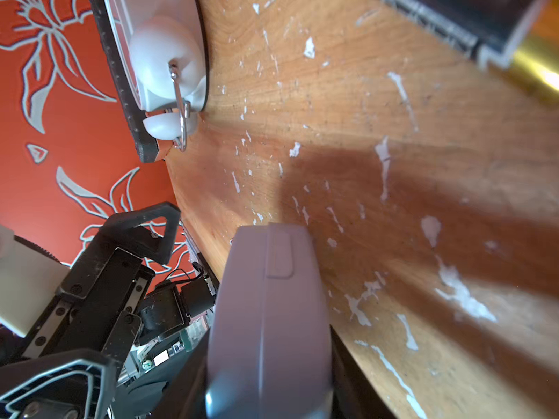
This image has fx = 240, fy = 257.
what is distance of point column 126, row 340 to the camera
No need to be exact. Use a full sentence.
Answer:
Point column 126, row 340 sits 17 centimeters from the camera.
what depth is point column 92, row 373 at
No need to be exact. Use a full sentence.
Answer:
Point column 92, row 373 has a depth from the camera of 13 centimeters.
Guess how far point column 496, row 276 is from the lens. No need to be exact. Use a full sentence.
Answer:
The camera sees point column 496, row 276 at a depth of 7 centimeters.
Can you measure point column 496, row 276 to point column 126, row 340? No need to be exact. Use a full sentence.
Answer:
In the real scene, point column 496, row 276 and point column 126, row 340 are separated by 22 centimeters, point to point.
